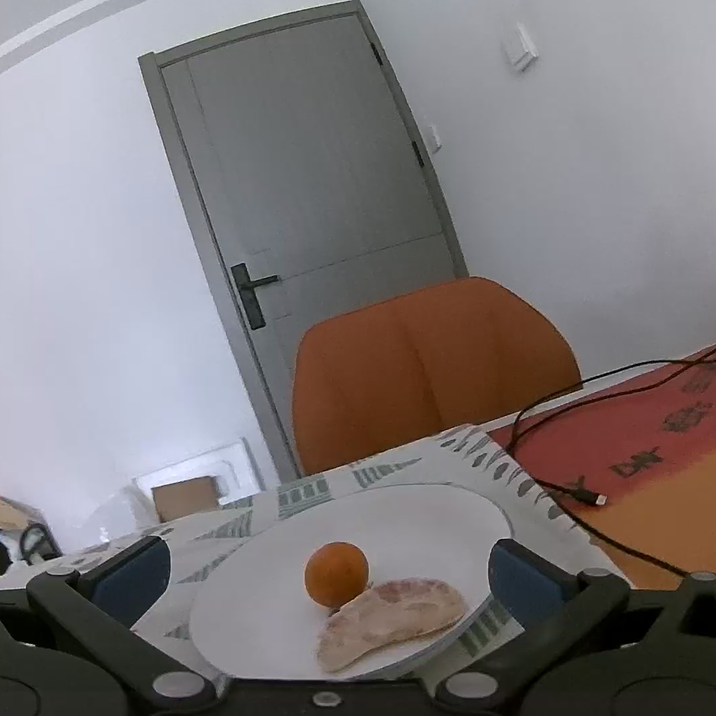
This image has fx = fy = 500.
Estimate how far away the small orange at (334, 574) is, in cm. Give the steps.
Actual span ≈ 4.3 cm
Edge pixels: (308, 592), (364, 555)
Apparent span = √((364 − 308)² + (592 − 555)²) = 67 px
Depth = focal length × actual span ÷ apparent span = 500 × 4.3 ÷ 67 = 32.1 cm
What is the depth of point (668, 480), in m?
0.313
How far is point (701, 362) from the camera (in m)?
0.483
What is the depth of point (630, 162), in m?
0.683
